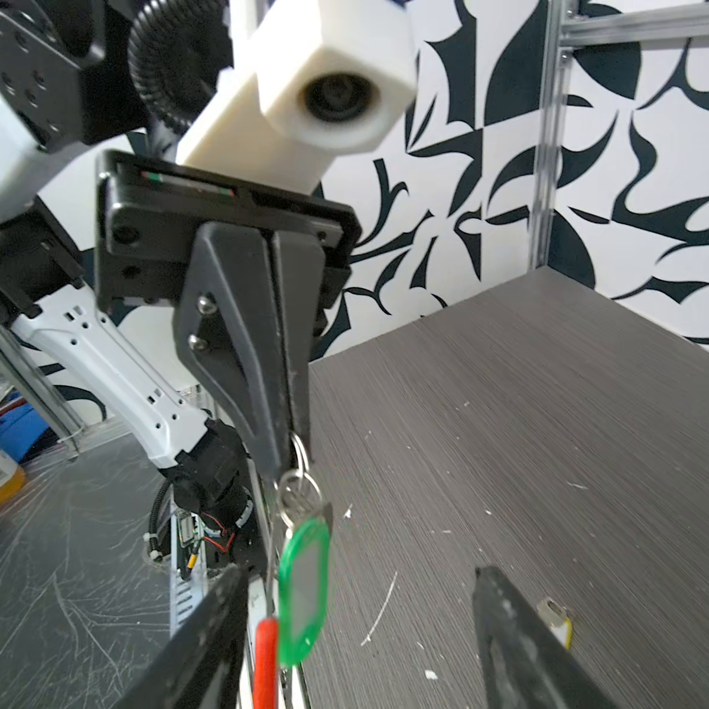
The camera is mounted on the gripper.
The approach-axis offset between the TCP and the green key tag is 2.0 cm.
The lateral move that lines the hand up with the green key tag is 1.6 cm left.
